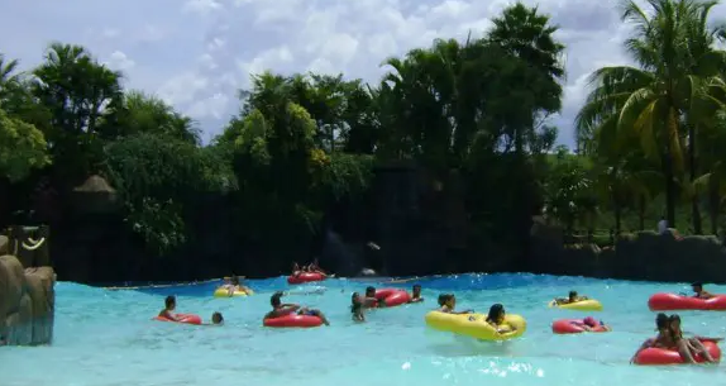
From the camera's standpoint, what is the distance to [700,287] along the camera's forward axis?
59.0 feet

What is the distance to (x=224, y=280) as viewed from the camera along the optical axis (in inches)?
1035

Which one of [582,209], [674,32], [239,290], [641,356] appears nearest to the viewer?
[641,356]

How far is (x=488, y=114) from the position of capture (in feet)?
102

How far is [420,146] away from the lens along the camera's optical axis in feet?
106

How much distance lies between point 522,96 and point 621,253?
241 inches

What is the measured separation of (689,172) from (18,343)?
21.4 metres

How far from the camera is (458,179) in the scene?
31.2 m

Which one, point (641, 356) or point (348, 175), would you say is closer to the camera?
point (641, 356)

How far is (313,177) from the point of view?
2996 cm

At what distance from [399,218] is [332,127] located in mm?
4470

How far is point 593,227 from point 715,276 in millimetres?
8913

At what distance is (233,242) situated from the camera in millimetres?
29361

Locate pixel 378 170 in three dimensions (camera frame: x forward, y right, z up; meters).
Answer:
(30.95, 0.49, 0.70)

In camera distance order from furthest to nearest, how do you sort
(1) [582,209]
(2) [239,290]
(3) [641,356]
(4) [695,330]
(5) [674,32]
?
1. (1) [582,209]
2. (5) [674,32]
3. (2) [239,290]
4. (4) [695,330]
5. (3) [641,356]

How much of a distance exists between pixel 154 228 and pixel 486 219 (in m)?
10.3

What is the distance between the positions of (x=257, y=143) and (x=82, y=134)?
468 centimetres

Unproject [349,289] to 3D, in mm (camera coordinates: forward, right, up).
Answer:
(25089, -325, -2394)

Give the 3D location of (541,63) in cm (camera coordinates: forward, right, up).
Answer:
(3295, 591, 427)

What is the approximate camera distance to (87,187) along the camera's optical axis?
27111mm

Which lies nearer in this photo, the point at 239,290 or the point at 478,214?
the point at 239,290

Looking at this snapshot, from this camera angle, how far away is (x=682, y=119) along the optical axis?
2831cm

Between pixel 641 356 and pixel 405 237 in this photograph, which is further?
pixel 405 237
